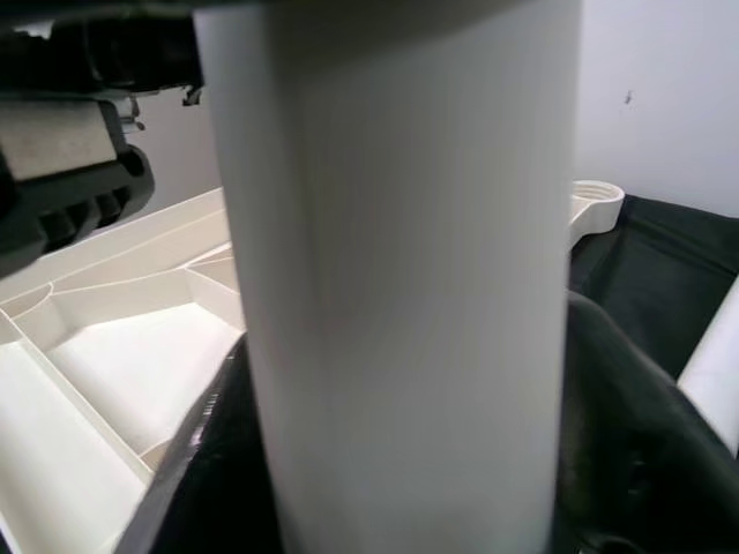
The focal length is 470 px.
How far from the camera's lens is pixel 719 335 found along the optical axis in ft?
1.106

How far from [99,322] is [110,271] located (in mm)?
56

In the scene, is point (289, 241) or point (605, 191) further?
point (605, 191)

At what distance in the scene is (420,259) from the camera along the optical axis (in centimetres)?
5.1

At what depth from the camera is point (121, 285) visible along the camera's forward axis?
14.43 inches

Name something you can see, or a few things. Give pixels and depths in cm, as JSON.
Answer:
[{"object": "leg", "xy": [403, 290], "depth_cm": 5.3}]

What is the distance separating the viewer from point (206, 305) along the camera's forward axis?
379mm

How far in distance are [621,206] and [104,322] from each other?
0.502 metres

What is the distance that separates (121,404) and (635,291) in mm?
426

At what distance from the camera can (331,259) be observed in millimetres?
53

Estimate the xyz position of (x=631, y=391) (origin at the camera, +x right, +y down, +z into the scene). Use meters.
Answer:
(0.035, 0.016, 0.062)

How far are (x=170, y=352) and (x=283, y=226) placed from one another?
31.6 cm

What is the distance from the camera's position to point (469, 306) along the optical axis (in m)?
0.054

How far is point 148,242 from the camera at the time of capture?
0.433 metres

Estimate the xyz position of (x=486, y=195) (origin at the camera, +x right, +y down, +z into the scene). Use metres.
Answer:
(0.013, -0.008, 0.050)

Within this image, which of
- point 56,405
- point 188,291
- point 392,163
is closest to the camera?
point 392,163

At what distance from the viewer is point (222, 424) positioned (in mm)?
61

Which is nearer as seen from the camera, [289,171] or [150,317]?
[289,171]
